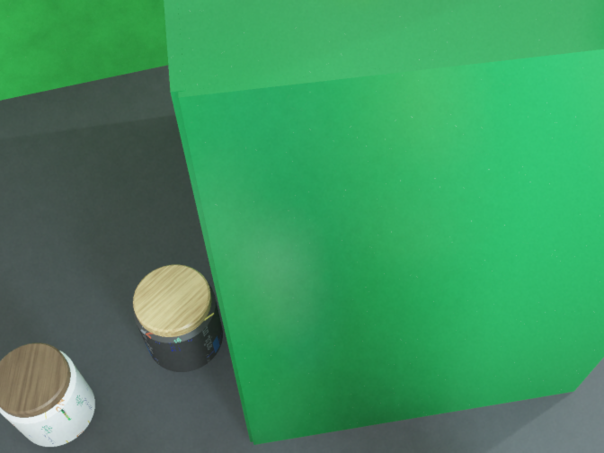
depth check: the jar @ [42, 394] beyond the point at [200, 213]? Return a boolean.
True
Tell me which of the point at [460, 411] and the point at [567, 348] sits nearer to the lens.
The point at [567, 348].
Camera-wise, the point at [89, 387] or the point at [529, 350], which is closer?
The point at [529, 350] is nearer the lens.
